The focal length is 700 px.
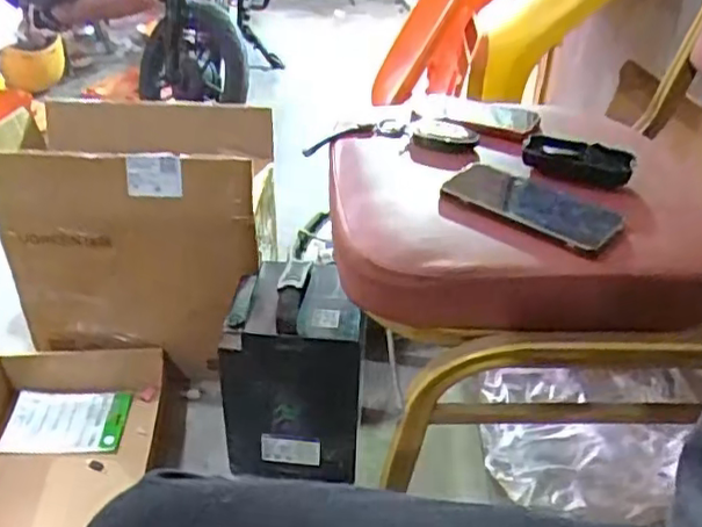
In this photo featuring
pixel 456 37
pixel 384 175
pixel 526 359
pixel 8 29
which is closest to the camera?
pixel 526 359

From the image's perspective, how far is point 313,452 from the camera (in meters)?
0.995

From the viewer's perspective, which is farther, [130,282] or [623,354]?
[130,282]

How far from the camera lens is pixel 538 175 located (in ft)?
2.443

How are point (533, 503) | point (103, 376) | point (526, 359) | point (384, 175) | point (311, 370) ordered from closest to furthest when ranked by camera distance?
point (526, 359) < point (384, 175) < point (311, 370) < point (533, 503) < point (103, 376)

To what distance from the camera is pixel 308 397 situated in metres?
0.935

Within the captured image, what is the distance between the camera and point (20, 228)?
3.232 ft

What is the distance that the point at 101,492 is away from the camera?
0.978 meters

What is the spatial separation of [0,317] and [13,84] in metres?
0.919

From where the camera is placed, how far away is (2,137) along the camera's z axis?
3.157 feet

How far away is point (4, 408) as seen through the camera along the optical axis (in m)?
1.092

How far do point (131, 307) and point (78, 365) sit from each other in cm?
13.8

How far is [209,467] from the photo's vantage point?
1082mm

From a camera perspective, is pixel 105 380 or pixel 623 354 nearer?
pixel 623 354

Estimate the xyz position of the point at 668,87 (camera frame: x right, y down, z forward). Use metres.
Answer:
(0.396, -0.220, 0.900)

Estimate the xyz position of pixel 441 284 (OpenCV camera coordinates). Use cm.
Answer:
(8.0, 1.9, 63.0)

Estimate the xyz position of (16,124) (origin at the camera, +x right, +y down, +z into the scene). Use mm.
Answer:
(-483, -200, 981)

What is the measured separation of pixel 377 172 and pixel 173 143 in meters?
0.449

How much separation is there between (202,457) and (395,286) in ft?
1.952

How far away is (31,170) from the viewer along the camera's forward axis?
0.930 meters

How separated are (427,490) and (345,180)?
1.785 feet

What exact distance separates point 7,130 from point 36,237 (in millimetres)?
157

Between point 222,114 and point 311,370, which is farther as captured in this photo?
point 222,114
